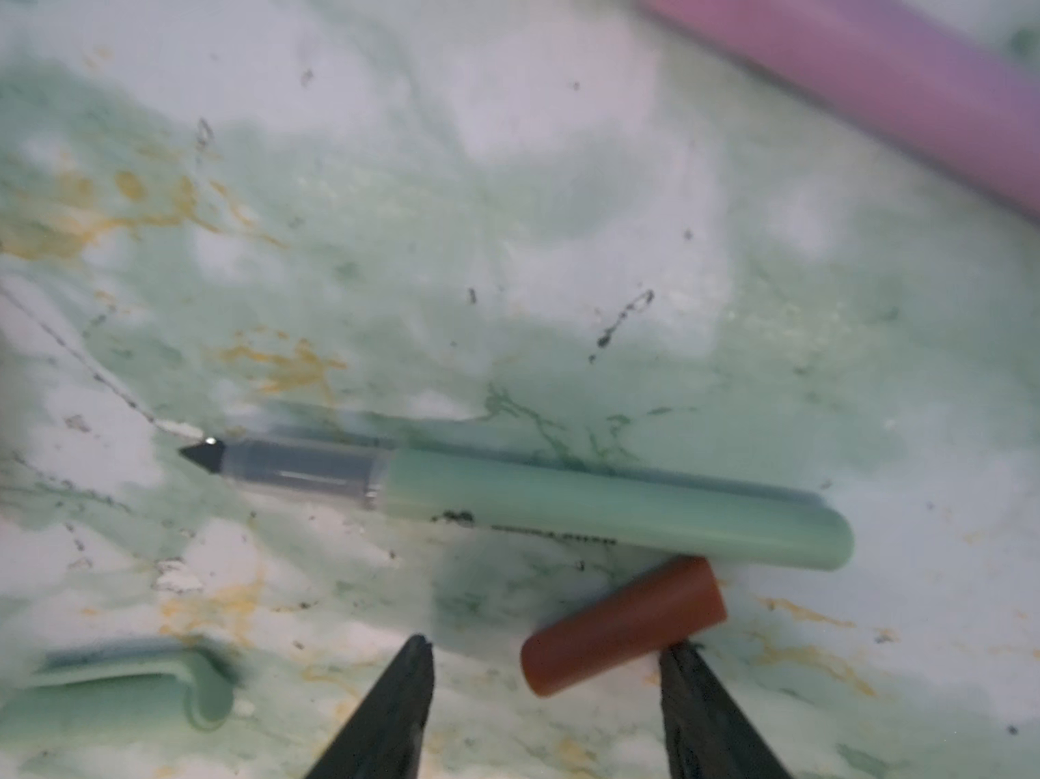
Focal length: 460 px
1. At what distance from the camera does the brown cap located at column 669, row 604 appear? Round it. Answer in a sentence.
From the viewpoint of this photo, the brown cap located at column 669, row 604 is 3 in away.
